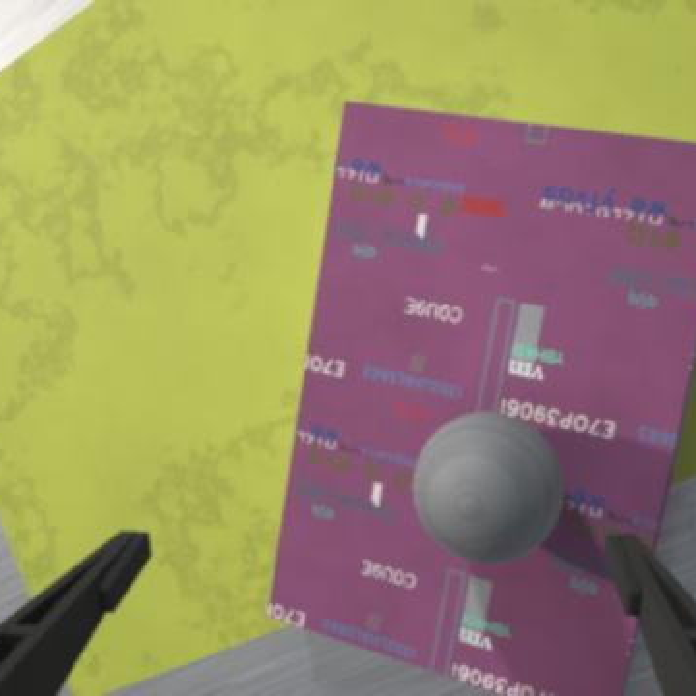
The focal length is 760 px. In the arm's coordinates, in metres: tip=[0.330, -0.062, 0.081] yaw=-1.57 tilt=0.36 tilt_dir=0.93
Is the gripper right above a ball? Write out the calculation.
Ball: at (488, 488)
Going straight down, the gripper lands at: (486, 449)
Offset right in the picture ≈ 0.001 m
Offset up in the picture ≈ -0.009 m
Picture right, in the arm's axes = (cos(yaw), sin(yaw)) = (cos(-1.57), sin(-1.57)) = (0.001, -1.000)
Picture up, in the arm's axes = (-sin(yaw), cos(yaw)) = (1.000, 0.001)
Move = offset right × picture right + offset up × picture up = 0.001 × (0.001, -1.000) + (-0.009) × (1.000, 0.001) = (-0.009, -0.001) m
Goal = tip + move = (0.330, -0.062) + (-0.009, -0.001) = (0.321, -0.063) m
Length of the move = √((-0.009)² + (-0.001)²) = 0.009 m
Lined up (within 0.02 m)? 0.009 < 0.02, so yes
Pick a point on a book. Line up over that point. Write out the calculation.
Book: at (517, 323)
Going straight down, the gripper lands at: (486, 449)
Offset right in the picture ≈ 0.000 m
Offset up in the picture ≈ 0.032 m
Picture right, in the arm's axes = (cos(yaw), sin(yaw)) = (cos(-1.57), sin(-1.57)) = (0.001, -1.000)
Picture up, in the arm's axes = (-sin(yaw), cos(yaw)) = (1.000, 0.001)
Move = offset right × picture right + offset up × picture up = 0.000 × (0.001, -1.000) + 0.032 × (1.000, 0.001) = (0.032, 0.000) m
Goal = tip + move = (0.330, -0.062) + (0.032, 0.000) = (0.362, -0.062) m
Length of the move = √(0.032² + 0.000²) = 0.032 m
Lined up to begin with (within 0.02 m)? 0.032 ≥ 0.02, so no
